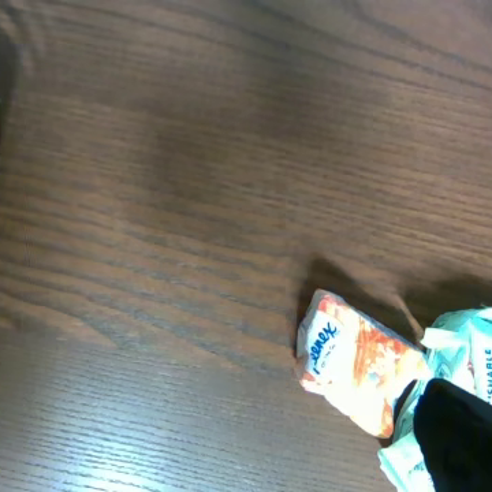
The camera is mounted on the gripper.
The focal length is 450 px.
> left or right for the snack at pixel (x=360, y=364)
right
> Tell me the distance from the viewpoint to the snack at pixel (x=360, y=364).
21.8 cm
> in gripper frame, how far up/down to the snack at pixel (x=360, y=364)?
down: 7.6 cm
